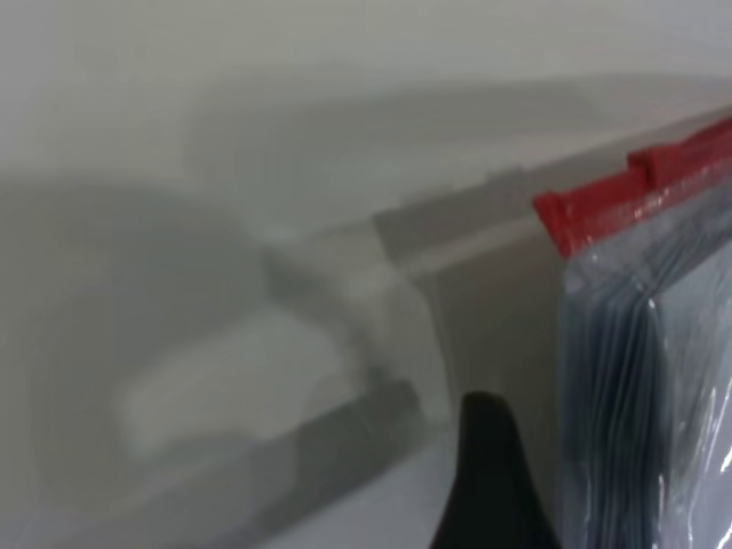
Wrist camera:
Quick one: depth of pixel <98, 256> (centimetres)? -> 11.5 centimeters
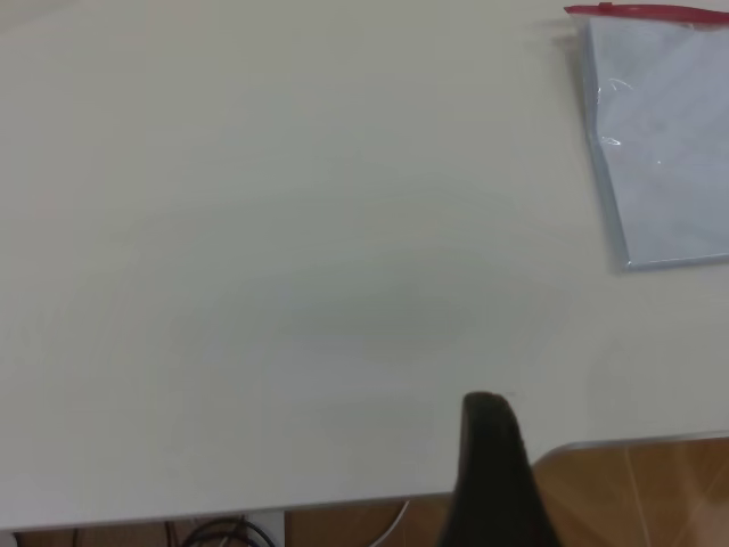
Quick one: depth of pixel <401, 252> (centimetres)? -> 51.5 centimeters
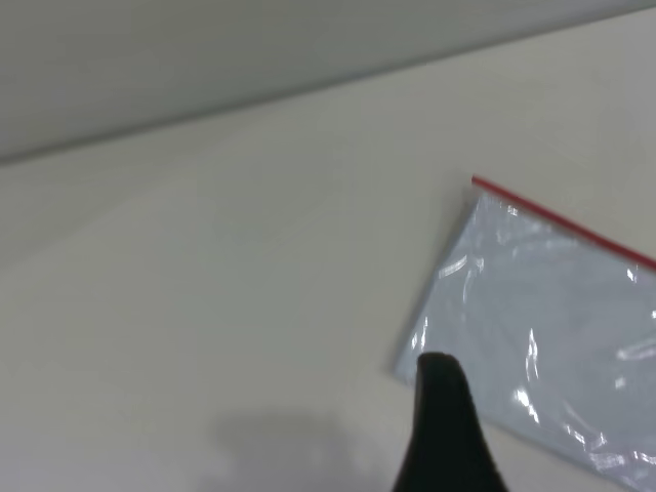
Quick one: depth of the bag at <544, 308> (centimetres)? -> 65.7 centimeters
